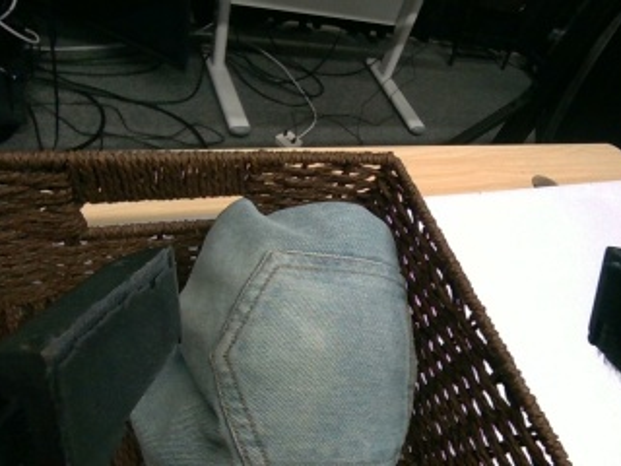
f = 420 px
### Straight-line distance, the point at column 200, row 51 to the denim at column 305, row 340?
68.0 inches.

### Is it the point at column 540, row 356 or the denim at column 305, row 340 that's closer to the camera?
The denim at column 305, row 340.

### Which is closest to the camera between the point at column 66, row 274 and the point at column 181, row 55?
The point at column 66, row 274.

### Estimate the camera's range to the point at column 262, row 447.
6.7 inches.

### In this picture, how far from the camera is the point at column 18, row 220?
8.1 inches.

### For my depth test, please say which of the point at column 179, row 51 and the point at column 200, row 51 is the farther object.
The point at column 200, row 51.

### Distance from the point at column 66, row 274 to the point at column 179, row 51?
50.5 inches.

